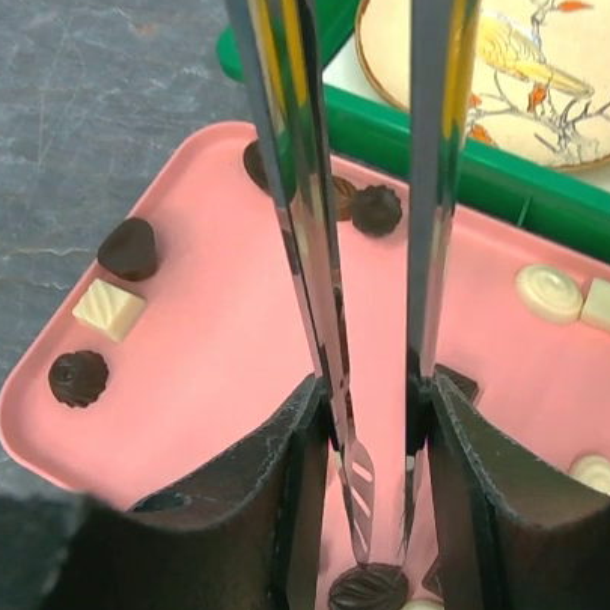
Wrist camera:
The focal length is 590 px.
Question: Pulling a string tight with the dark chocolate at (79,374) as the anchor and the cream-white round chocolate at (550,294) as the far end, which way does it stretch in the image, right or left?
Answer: right

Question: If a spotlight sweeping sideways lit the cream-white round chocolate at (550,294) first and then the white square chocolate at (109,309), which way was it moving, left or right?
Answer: left

